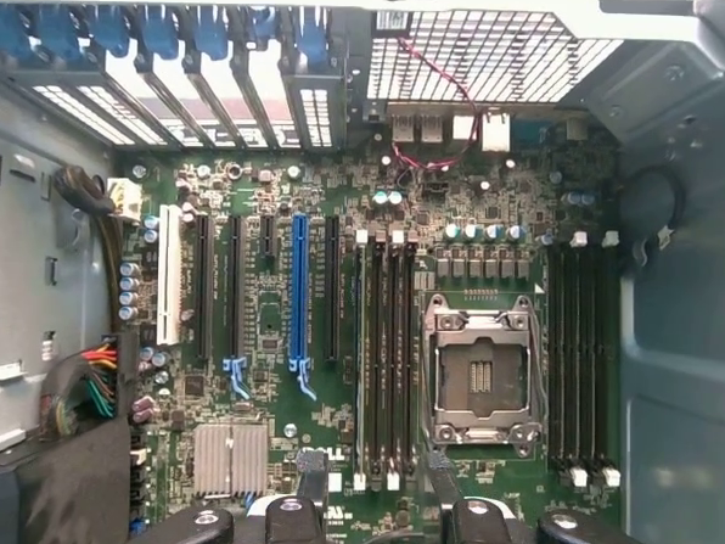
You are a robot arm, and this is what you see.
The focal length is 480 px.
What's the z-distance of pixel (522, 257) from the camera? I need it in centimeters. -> 31.4 cm, roughly.
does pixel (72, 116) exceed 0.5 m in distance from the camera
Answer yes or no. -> no
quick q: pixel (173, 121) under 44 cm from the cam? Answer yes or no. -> yes
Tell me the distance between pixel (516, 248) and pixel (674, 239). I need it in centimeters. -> Roughly 8.7 cm.
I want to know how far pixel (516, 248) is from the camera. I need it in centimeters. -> It's roughly 31.5 cm from the lens.
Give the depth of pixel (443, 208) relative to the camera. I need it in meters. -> It's 0.315 m away.
